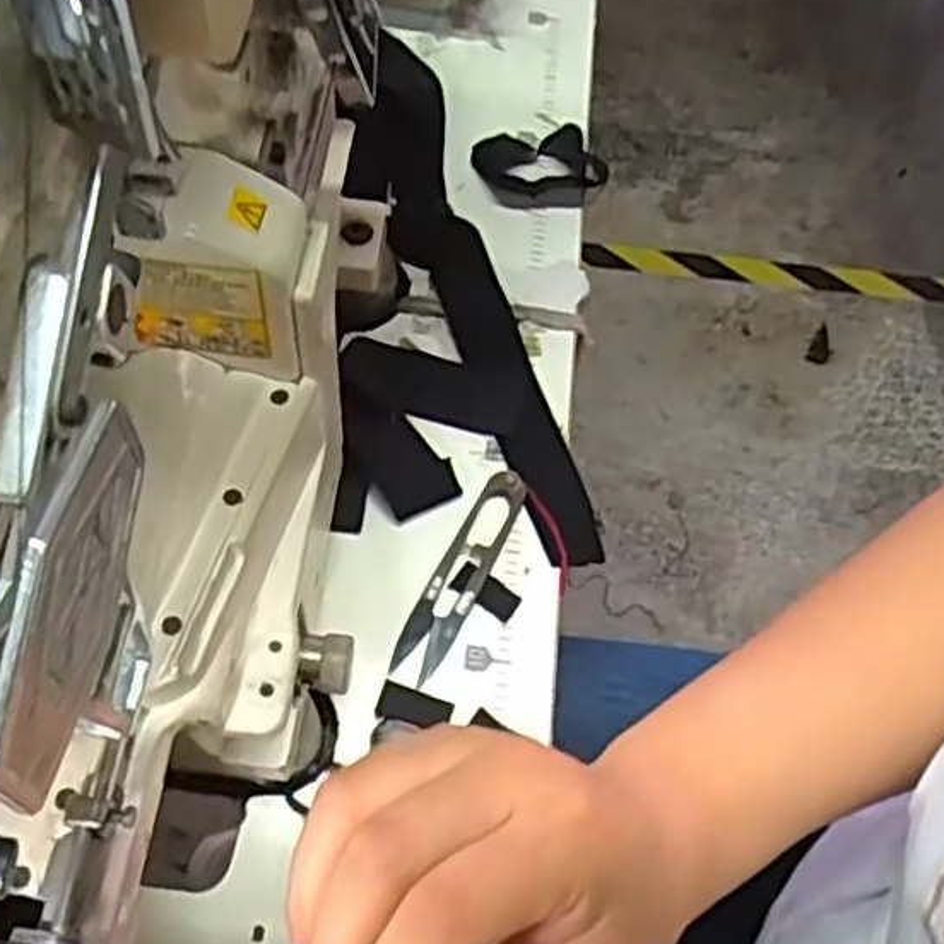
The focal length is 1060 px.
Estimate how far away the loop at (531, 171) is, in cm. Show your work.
Opposite edges: (481, 179), (605, 162)
True span ~ 6.8 cm
Span in the image = sqrt((605 - 481)**2 + (179 - 162)**2) = 125 px
Depth = focal length * true span / span in the image = 1060 * 6.8 / 125 = 57.7 cm
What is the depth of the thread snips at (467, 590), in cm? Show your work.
Opposite edges: (528, 495), (414, 687)
True span ~ 9.4 cm
Span in the image = sqrt((528 - 414)**2 + (687 - 495)**2) = 223 px
Depth = focal length * true span / span in the image = 1060 * 9.4 / 223 = 44.7 cm
